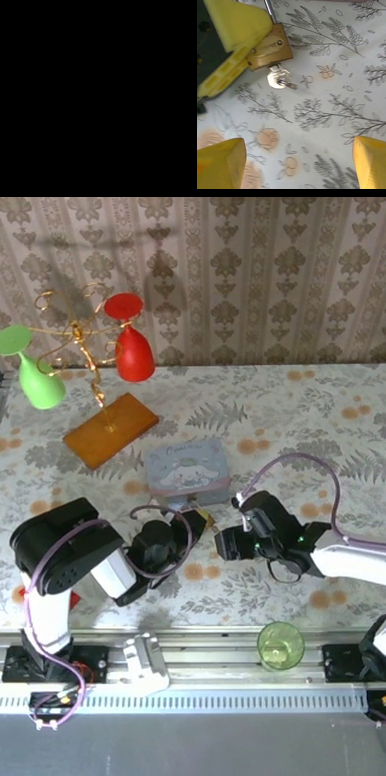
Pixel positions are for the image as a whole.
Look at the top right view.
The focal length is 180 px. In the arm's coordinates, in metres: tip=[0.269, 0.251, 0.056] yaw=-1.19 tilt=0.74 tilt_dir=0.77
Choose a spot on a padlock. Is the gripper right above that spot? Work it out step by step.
Padlock: pixel (269, 49)
Spot straight below the gripper: (318, 138)
Offset right in the picture ≈ -0.021 m
Offset up in the picture ≈ 0.057 m
Picture right, in the arm's axes = (cos(yaw), sin(yaw)) = (cos(-1.19), sin(-1.19)) = (0.372, -0.928)
Picture up, in the arm's axes = (-sin(yaw), cos(yaw)) = (0.928, 0.372)
Move = offset right · picture right + offset up · picture up = -0.021 · (0.372, -0.928) + 0.057 · (0.928, 0.372) = (0.045, 0.041) m
Target = tip + move = (0.269, 0.251) + (0.045, 0.041) = (0.314, 0.292) m
Length of the move = √(0.045² + 0.041²) = 0.061 m
Lined up (within 0.02 m)? 0.061 ≥ 0.02, so no
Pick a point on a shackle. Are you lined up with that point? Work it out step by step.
Shackle: pixel (266, 0)
Spot straight below the gripper: (318, 138)
Offset right in the picture ≈ -0.023 m
Offset up in the picture ≈ 0.093 m
Picture right, in the arm's axes = (cos(yaw), sin(yaw)) = (cos(-1.19), sin(-1.19)) = (0.372, -0.928)
Picture up, in the arm's axes = (-sin(yaw), cos(yaw)) = (0.928, 0.372)
Move = offset right · picture right + offset up · picture up = -0.023 · (0.372, -0.928) + 0.093 · (0.928, 0.372) = (0.078, 0.056) m
Target = tip + move = (0.269, 0.251) + (0.078, 0.056) = (0.347, 0.307) m
Length of the move = √(0.078² + 0.056²) = 0.096 m
Lined up (within 0.02 m)? 0.096 ≥ 0.02, so no
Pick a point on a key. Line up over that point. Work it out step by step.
Key: pixel (278, 78)
Spot straight below the gripper: (318, 138)
Offset right in the picture ≈ -0.020 m
Offset up in the picture ≈ 0.040 m
Picture right, in the arm's axes = (cos(yaw), sin(yaw)) = (cos(-1.19), sin(-1.19)) = (0.372, -0.928)
Picture up, in the arm's axes = (-sin(yaw), cos(yaw)) = (0.928, 0.372)
Move = offset right · picture right + offset up · picture up = -0.020 · (0.372, -0.928) + 0.040 · (0.928, 0.372) = (0.030, 0.033) m
Target = tip + move = (0.269, 0.251) + (0.030, 0.033) = (0.299, 0.284) m
Length of the move = √(0.030² + 0.033²) = 0.045 m
Lined up before moving (within 0.02 m)? 0.045 ≥ 0.02, so no
